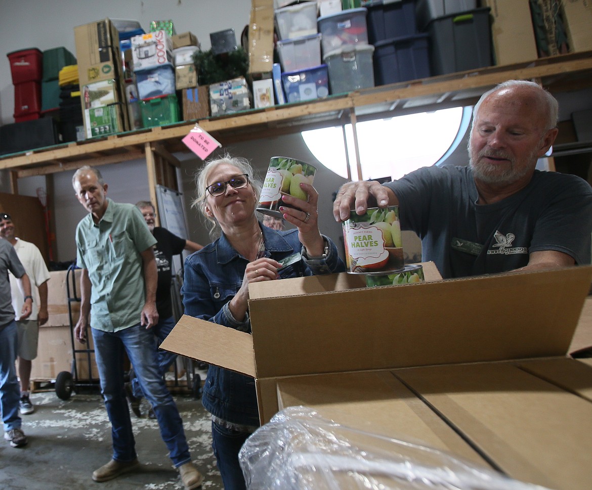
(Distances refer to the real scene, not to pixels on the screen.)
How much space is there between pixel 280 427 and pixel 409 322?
274mm

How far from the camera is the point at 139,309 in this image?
87.7 inches

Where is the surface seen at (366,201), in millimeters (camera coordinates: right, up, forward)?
(150, 93, 808)

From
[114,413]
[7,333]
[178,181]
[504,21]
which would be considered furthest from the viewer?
[178,181]

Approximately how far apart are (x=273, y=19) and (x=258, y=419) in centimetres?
379

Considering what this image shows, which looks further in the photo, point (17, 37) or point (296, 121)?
point (17, 37)

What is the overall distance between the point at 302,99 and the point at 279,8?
94 centimetres

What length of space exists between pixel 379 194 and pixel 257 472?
59 cm

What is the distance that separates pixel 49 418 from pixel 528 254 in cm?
366

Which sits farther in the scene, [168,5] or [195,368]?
[168,5]

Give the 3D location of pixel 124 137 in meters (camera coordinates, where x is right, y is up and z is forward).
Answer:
(-1.69, 1.06, 3.72)

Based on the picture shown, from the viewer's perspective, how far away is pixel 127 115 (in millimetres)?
3920

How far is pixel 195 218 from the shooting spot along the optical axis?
4.38m

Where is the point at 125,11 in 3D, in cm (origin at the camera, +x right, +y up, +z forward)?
(-212, 289, 468)

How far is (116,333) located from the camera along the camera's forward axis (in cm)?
219

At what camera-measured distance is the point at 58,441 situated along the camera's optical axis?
106 inches

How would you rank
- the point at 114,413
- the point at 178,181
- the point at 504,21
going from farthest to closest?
the point at 178,181 > the point at 504,21 > the point at 114,413

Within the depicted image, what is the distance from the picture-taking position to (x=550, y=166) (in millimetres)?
3090

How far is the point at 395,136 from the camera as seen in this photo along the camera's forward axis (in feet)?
13.3

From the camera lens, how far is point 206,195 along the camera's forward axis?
1362 millimetres

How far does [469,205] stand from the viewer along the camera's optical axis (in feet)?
3.64

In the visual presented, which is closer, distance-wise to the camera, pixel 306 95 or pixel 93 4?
pixel 306 95

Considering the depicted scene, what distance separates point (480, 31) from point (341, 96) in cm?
130
